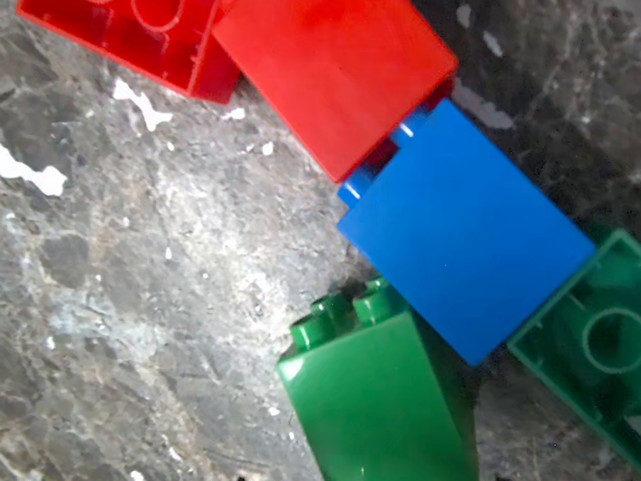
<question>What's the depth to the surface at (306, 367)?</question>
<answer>Around 0.104 m.</answer>
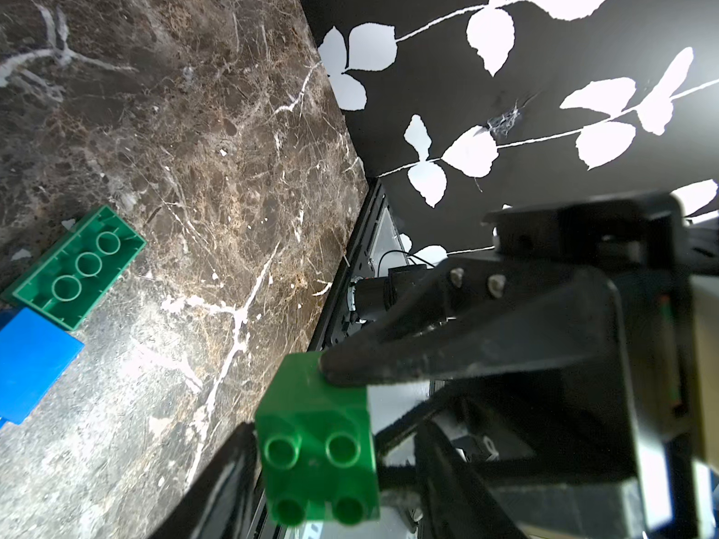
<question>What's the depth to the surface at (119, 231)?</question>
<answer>Around 0.181 m.</answer>
